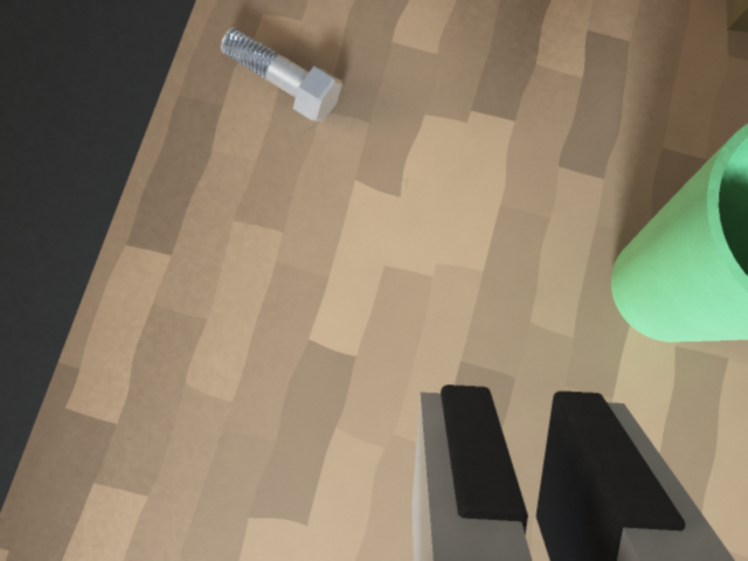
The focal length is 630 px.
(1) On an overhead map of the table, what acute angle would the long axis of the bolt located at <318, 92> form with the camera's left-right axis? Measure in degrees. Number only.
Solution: 33
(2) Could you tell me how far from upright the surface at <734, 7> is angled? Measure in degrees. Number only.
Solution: 0
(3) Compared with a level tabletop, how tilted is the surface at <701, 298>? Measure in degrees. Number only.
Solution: 84
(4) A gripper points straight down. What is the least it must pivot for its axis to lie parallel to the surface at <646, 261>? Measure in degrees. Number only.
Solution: 6
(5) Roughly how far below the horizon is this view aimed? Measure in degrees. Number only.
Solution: 77
